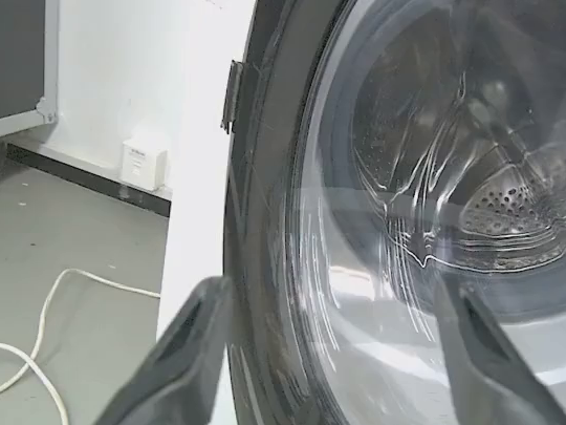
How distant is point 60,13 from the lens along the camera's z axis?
1.200 m

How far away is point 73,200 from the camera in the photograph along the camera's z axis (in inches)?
49.60

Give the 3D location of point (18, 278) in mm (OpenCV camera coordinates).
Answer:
(-469, 120, 953)

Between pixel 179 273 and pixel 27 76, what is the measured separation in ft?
2.628

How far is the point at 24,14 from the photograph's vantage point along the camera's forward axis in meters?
1.117

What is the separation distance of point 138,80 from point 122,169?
212mm

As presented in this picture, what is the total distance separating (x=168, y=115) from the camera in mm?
1185

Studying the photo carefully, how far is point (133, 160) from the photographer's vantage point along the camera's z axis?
1.237 metres

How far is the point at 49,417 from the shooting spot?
27.08 inches

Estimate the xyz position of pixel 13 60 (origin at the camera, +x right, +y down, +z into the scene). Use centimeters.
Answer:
(-54.6, -30.5, 112.6)

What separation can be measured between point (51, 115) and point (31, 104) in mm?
60

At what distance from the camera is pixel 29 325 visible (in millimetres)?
845

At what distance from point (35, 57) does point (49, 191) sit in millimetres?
300

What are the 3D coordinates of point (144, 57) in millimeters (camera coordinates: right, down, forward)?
(-294, -327, 1164)

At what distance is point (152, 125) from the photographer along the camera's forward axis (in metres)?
1.211

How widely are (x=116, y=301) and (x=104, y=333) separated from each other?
8.6 cm

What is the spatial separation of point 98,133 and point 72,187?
15.5cm

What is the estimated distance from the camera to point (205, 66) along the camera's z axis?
0.497m
